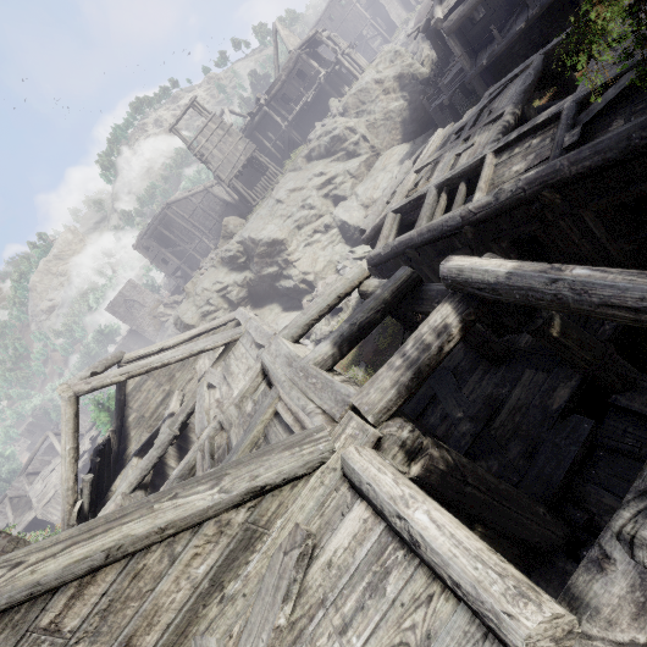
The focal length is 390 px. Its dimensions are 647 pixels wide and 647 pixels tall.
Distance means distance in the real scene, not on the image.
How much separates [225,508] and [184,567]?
0.66m

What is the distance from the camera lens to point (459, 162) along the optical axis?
39.0 ft

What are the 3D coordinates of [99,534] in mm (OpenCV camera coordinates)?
(-1947, 1834, 3397)

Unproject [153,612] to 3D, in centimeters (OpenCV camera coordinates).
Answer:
(-158, 268, 359)

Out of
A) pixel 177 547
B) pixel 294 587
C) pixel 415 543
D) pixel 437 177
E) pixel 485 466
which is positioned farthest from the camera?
pixel 437 177

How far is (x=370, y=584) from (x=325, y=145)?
27.0m

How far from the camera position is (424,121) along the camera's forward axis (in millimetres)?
27549

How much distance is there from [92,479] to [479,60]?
23641 mm

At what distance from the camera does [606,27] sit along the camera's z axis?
16.5 feet

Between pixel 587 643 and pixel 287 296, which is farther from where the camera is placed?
pixel 287 296

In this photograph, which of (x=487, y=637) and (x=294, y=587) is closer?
(x=487, y=637)

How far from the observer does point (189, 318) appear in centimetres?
2679

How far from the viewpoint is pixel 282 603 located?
3.23 meters

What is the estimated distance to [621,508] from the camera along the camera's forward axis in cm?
245

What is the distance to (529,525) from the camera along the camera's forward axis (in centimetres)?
433

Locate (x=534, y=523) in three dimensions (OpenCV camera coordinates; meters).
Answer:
(2.41, 2.28, 4.35)

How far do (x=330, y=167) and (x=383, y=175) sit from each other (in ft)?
13.9

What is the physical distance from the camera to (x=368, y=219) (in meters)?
16.5

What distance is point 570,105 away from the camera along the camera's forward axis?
828cm

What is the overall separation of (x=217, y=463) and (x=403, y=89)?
28.2 m

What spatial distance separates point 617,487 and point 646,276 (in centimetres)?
319

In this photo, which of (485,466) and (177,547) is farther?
(485,466)

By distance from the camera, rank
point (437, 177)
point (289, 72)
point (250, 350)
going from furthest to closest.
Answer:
point (289, 72) → point (437, 177) → point (250, 350)
